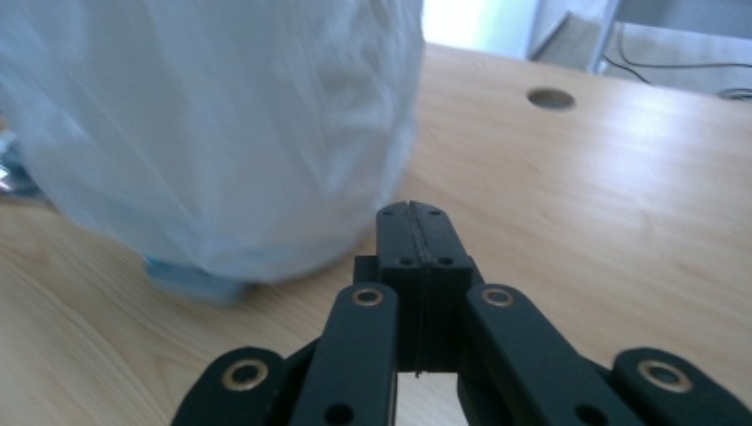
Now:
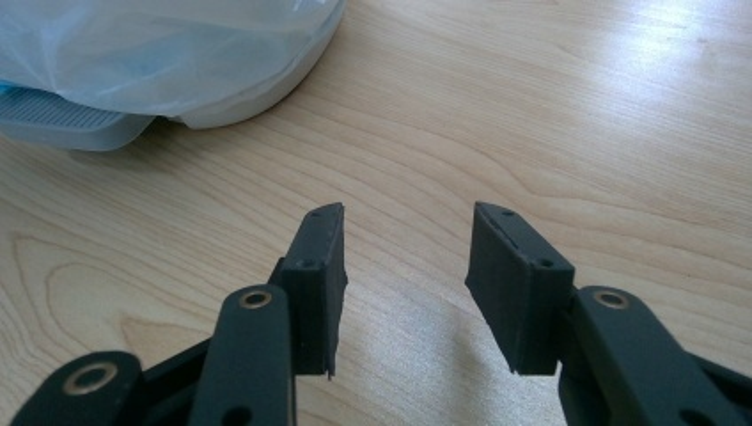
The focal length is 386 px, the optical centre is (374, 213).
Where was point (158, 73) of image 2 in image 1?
[272, 260]
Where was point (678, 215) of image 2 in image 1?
hidden
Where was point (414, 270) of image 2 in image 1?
[437, 399]
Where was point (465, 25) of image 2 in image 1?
[471, 190]
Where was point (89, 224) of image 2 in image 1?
[211, 353]
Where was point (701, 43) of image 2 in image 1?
[641, 213]
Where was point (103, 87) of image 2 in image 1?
[236, 268]
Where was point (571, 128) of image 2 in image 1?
[547, 286]
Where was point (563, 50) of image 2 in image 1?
[542, 216]
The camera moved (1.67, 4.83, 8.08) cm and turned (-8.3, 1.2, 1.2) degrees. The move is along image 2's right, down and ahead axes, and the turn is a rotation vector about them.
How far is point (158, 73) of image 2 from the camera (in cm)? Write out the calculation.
Match in image 1: (272, 260)
Lens distortion: small
With the camera's turn undone = (272, 260) rotated by (8.3, -1.2, -1.2) degrees = (265, 206)
Parallax in y = 206 - 73 = 133 px
Pixels from centre = 206 - 213 = -7 px
Depth = (focal length * move down - pixels from centre * move ahead) / parallax = (386 * 4.83 - (-7) * 8.08) / 133 = (1864.38 - (-56.56)) / 133 = 1920.94 / 133 = 14.4 cm
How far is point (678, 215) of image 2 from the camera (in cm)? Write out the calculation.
Match in image 1: hidden, so can't triangulate
Depth: about 14.8 cm
